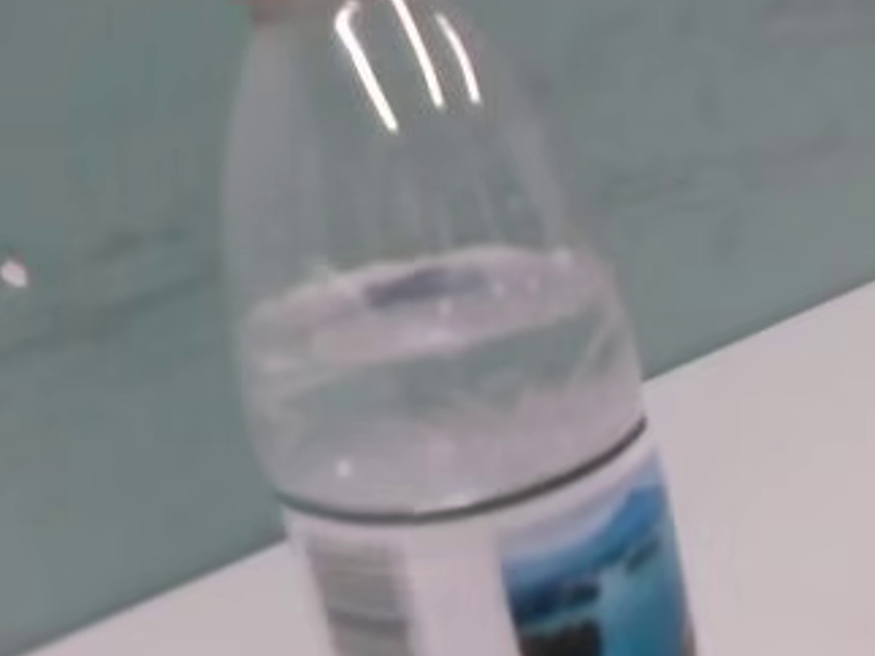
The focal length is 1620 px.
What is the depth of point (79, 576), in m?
0.558
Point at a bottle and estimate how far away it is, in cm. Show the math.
Position in the image: (437, 356)
Endpoints: (245, 402), (615, 298)
Apparent size = √((615 - 245)² + (402 - 298)²) = 384 px
Actual size ≈ 6.1 cm
Distance from the camera = focal length · actual size / apparent size = 1620 · 6.1 / 384 = 25.7 cm
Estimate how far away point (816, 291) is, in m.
0.697
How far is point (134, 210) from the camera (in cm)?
54.6
